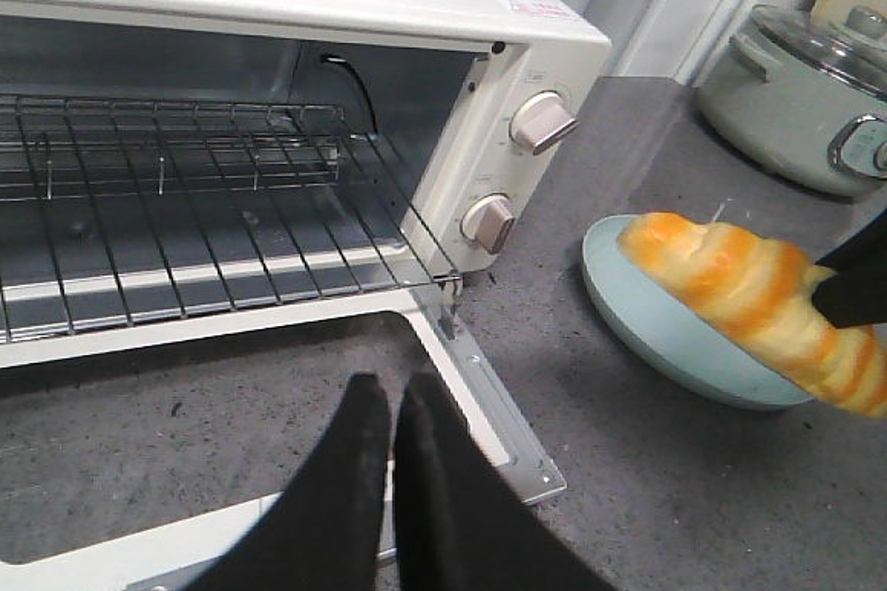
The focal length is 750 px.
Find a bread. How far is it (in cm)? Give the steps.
Location: (749, 284)
Edges: (739, 345), (802, 252)
Size in pixels = √((802 − 739)² + (345 − 252)²) = 112 px
Physical size ≈ 4.9 cm
Distance = focal length × physical size ÷ size in pixels = 750 × 4.9 ÷ 112 = 32.8 cm
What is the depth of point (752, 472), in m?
0.466
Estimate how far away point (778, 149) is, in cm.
85.3
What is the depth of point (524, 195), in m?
0.472
